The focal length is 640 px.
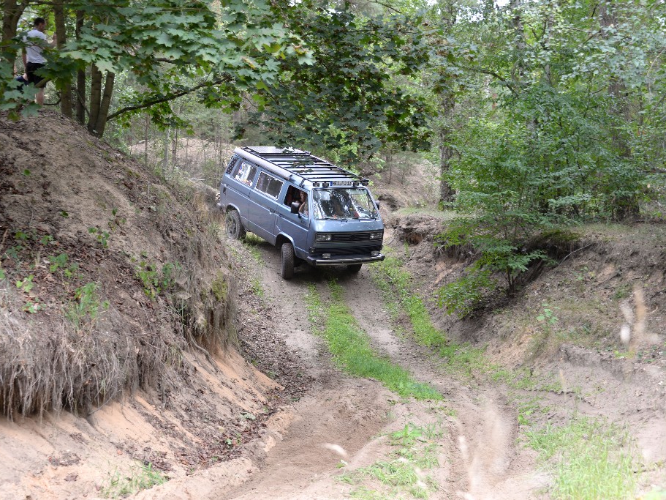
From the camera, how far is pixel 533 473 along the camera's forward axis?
639 cm

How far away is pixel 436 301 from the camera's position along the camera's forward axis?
14.0 meters

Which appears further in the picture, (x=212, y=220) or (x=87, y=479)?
(x=212, y=220)

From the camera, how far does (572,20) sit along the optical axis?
13225 millimetres

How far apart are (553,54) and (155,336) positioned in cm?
993

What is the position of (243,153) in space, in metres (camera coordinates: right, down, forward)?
(-2.21, -2.39, 15.87)

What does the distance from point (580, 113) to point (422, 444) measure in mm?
7667

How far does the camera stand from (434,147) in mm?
19320

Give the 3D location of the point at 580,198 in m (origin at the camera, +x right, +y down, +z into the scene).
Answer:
(4.05, -0.85, 10.56)

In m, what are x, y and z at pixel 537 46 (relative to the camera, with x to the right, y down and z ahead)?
(3.86, -3.83, 12.15)

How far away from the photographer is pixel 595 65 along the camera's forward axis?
29.5ft

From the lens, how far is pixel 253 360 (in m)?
10.4

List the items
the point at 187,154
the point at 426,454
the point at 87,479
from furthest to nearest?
the point at 187,154 → the point at 426,454 → the point at 87,479

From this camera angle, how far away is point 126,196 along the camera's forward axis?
29.0ft

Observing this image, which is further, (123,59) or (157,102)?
(157,102)

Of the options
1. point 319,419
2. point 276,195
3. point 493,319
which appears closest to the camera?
point 319,419

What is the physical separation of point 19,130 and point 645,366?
8638 mm

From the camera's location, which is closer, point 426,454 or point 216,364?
point 426,454

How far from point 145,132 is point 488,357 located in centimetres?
1199

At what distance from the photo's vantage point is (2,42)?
587 cm

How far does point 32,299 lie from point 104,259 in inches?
60.0

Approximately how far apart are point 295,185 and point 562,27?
6265mm

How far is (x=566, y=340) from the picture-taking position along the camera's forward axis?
9628mm
